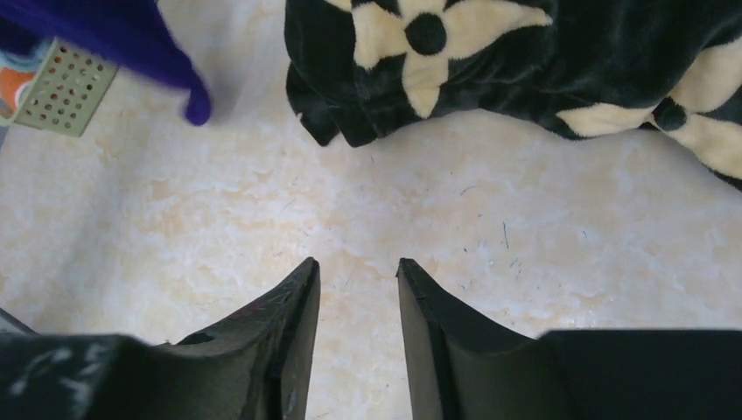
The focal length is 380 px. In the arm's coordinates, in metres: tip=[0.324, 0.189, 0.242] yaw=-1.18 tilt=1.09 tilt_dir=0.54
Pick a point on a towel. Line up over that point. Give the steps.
Towel: pixel (588, 67)
Where the gripper would land: (432, 278)
Error right in the picture ≈ 0.122 m
Error up in the picture ≈ 0.133 m
Picture right, in the arm's axes = (cos(yaw), sin(yaw)) = (cos(-1.18), sin(-1.18)) = (0.381, -0.925)
Picture up, in the arm's axes = (-sin(yaw), cos(yaw)) = (0.925, 0.381)
Move = error right × picture right + error up × picture up = 0.122 × (0.381, -0.925) + 0.133 × (0.925, 0.381) = (0.170, -0.062) m
Target = tip + move = (0.324, 0.189) + (0.170, -0.062) = (0.494, 0.127) m
Distance to move = √(0.170² + (-0.062)²) = 0.181 m
Lined up before moving (within 0.02 m)? 0.181 ≥ 0.02, so no
